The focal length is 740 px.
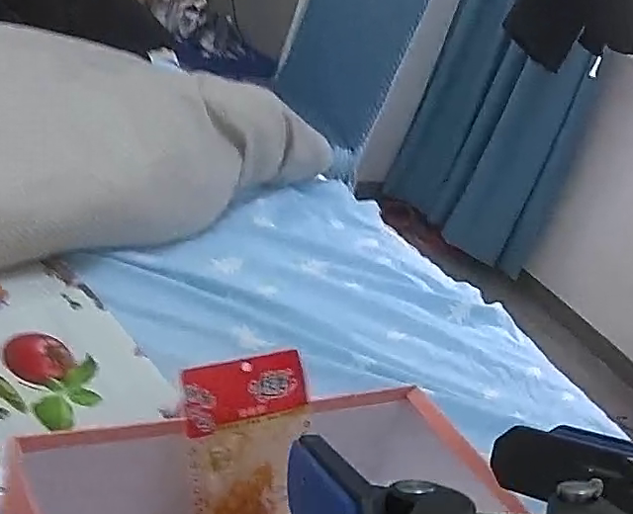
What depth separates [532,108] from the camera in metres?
2.350

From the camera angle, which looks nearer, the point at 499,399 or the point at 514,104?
the point at 499,399

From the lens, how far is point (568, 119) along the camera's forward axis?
7.566 ft

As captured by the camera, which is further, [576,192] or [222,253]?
[576,192]

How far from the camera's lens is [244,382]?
50.4 cm

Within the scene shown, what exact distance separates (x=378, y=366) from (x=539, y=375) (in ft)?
0.951

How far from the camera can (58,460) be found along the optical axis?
43.0cm

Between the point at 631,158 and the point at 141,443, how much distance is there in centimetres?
219.4

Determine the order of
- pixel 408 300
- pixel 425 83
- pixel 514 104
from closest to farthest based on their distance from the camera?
1. pixel 408 300
2. pixel 514 104
3. pixel 425 83

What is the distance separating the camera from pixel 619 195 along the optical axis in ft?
7.628

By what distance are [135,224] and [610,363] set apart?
2.045 metres

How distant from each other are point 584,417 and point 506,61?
5.693ft

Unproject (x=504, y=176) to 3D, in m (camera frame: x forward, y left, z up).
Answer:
(2.458, -0.649, 0.270)

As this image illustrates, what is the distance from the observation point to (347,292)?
3.110 ft

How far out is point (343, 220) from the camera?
3.751 ft

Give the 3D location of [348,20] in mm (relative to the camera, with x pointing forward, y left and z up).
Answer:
(1923, -104, 630)

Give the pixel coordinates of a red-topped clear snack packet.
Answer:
(239, 459)

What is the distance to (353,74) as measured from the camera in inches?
76.34
